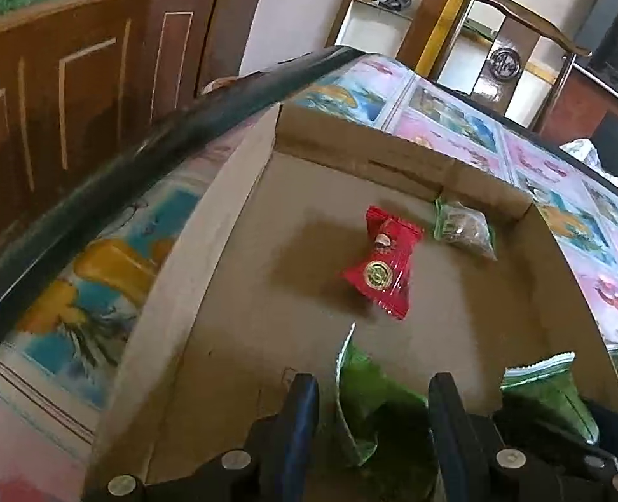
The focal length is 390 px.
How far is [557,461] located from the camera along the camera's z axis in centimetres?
9.6

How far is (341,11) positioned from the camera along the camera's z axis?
119.9 centimetres

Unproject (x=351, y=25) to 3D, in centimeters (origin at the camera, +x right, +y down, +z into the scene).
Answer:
(13.2, -89.2, 135.1)

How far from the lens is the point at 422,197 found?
0.272 m

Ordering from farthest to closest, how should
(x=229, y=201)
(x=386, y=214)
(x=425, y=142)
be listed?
(x=425, y=142)
(x=386, y=214)
(x=229, y=201)

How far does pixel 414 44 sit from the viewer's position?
1296 mm

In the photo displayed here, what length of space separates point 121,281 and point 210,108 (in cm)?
18.4

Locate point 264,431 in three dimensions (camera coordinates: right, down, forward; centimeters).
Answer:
(-1.2, 4.4, 8.9)

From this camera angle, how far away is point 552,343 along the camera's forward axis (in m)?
0.195

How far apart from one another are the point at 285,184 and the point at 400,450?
0.559 feet

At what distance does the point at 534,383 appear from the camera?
125mm

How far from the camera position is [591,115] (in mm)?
1297

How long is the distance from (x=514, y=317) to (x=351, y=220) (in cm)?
11.4

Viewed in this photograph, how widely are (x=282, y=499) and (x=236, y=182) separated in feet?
0.511

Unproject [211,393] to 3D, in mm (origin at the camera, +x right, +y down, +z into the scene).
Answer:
(-37, 50, 132)

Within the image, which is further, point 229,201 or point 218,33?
point 218,33

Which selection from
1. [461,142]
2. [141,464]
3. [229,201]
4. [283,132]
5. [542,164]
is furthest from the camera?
[542,164]

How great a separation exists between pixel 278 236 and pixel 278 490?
0.476 feet

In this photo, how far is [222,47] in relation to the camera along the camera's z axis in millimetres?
1357

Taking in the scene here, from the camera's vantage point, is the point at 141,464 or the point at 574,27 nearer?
the point at 141,464

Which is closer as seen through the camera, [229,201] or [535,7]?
[229,201]

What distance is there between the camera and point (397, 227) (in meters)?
0.204

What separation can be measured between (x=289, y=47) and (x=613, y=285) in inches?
61.53
